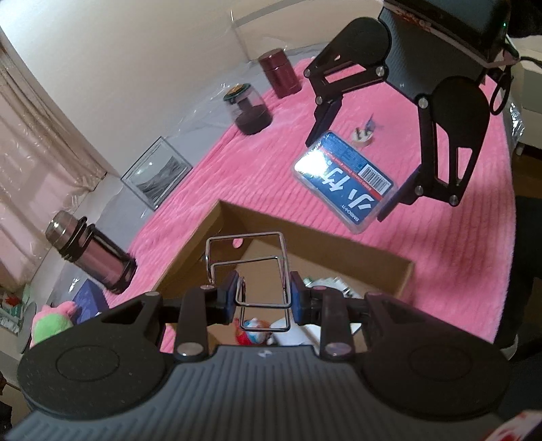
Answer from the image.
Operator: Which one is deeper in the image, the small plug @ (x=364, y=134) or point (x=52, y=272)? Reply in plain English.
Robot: Point (x=52, y=272).
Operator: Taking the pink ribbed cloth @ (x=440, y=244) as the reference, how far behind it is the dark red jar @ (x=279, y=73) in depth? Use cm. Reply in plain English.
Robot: 52.6 cm behind.
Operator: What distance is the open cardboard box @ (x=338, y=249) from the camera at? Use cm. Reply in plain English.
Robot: Approximately 30.6 cm.
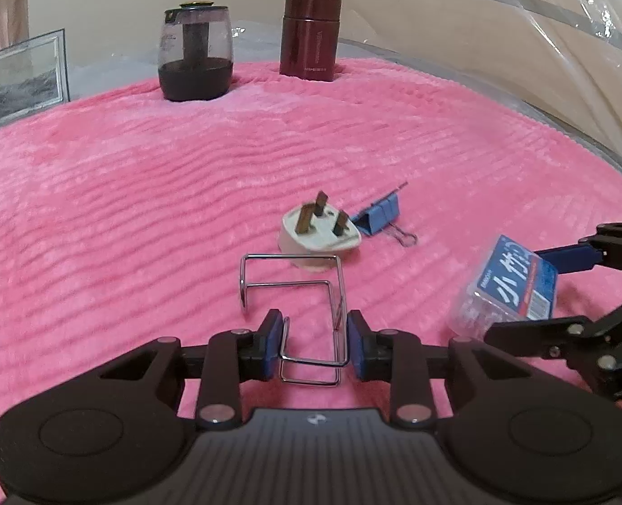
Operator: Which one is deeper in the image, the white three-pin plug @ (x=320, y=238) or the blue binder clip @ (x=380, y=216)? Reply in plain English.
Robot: The blue binder clip.
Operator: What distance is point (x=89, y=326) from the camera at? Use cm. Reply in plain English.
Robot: Approximately 16.1 cm.
